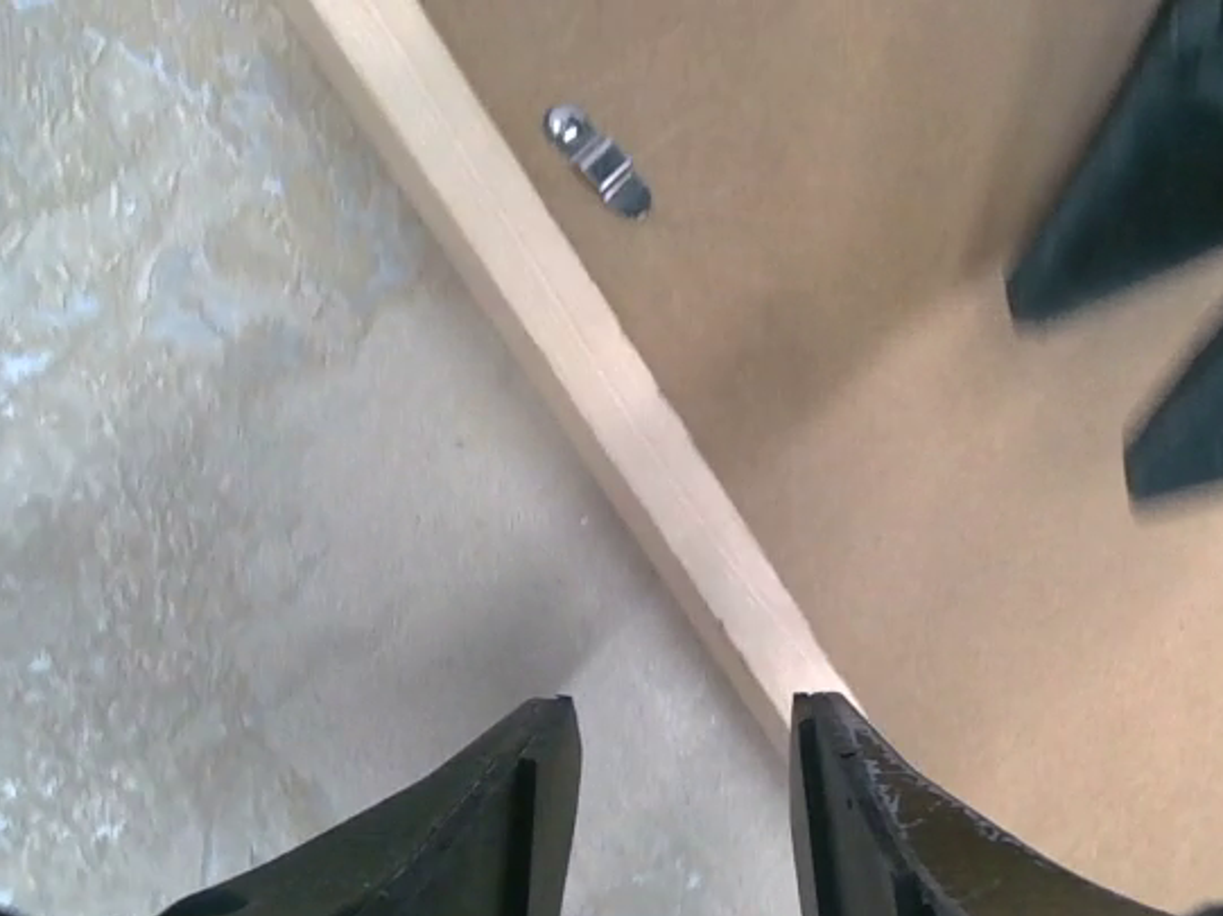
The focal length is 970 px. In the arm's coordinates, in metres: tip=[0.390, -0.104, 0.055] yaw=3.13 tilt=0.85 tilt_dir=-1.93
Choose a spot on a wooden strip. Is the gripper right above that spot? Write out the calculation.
Wooden strip: at (634, 462)
Spot straight below the gripper: (616, 673)
Gap right in the image ≈ -0.002 m
Gap up in the image ≈ 0.040 m
Image right, in the arm's axes = (cos(yaw), sin(yaw)) = (cos(3.13), sin(3.13)) = (-1.000, 0.012)
Image up, in the arm's axes = (-sin(yaw), cos(yaw)) = (-0.012, -1.000)
Move = gap right × image right + gap up × image up = -0.002 × (-1.000, 0.012) + 0.040 × (-0.012, -1.000) = (0.002, -0.040) m
Goal = tip + move = (0.390, -0.104) + (0.002, -0.040) = (0.392, -0.144) m
Distance to move = √(0.002² + (-0.040)²) = 0.040 m
Lined up (within 0.02 m)? 0.040 ≥ 0.02, so no
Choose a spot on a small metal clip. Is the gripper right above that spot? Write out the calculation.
Small metal clip: at (593, 152)
Spot straight below the gripper: (616, 673)
Gap right in the image ≈ -0.008 m
Gap up in the image ≈ 0.093 m
Image right, in the arm's axes = (cos(yaw), sin(yaw)) = (cos(3.13), sin(3.13)) = (-1.000, 0.012)
Image up, in the arm's axes = (-sin(yaw), cos(yaw)) = (-0.012, -1.000)
Move = gap right × image right + gap up × image up = -0.008 × (-1.000, 0.012) + 0.093 × (-0.012, -1.000) = (0.007, -0.093) m
Goal = tip + move = (0.390, -0.104) + (0.007, -0.093) = (0.397, -0.197) m
Distance to move = √(0.007² + (-0.093)²) = 0.093 m
Lined up (within 0.02 m)? 0.093 ≥ 0.02, so no
